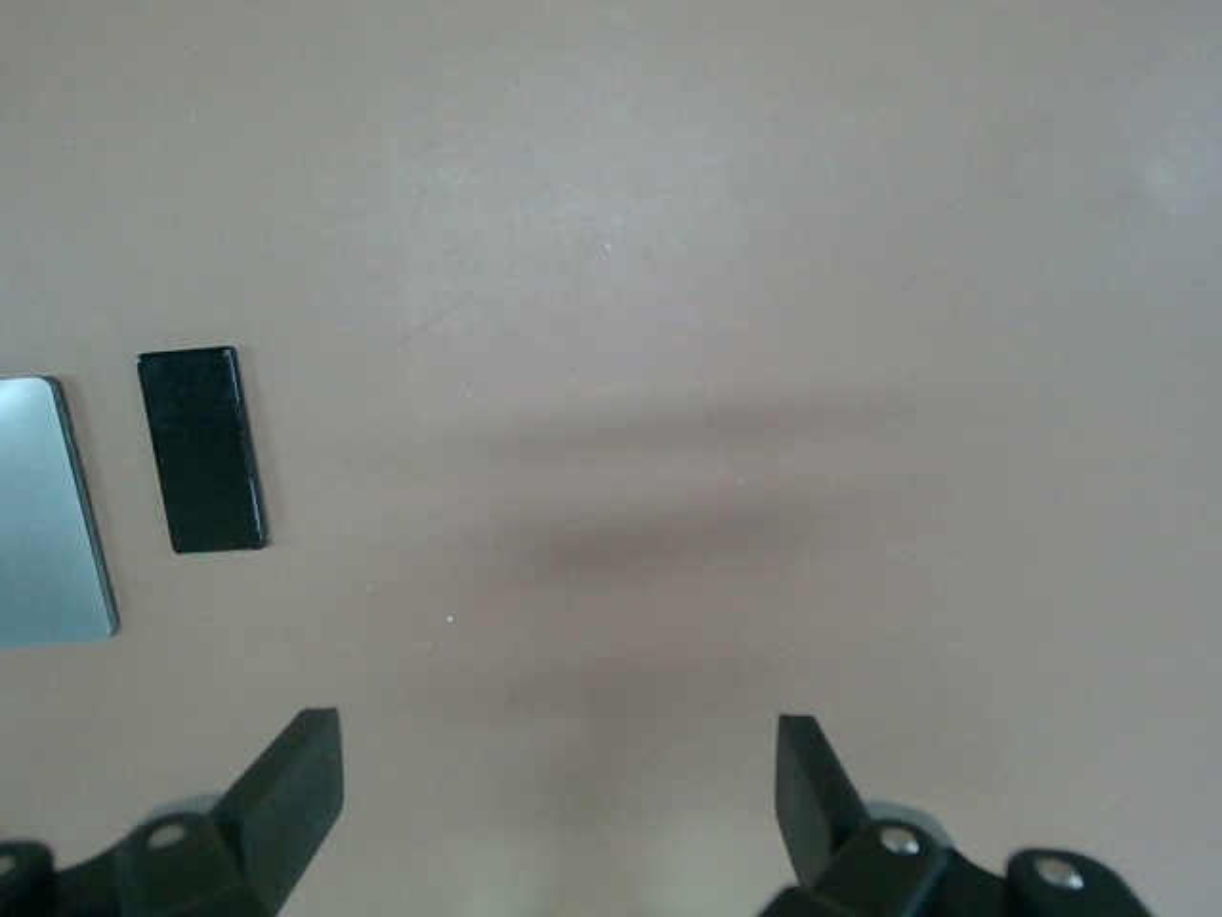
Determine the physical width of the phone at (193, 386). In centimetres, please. 7.5
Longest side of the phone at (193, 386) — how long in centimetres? 15.5
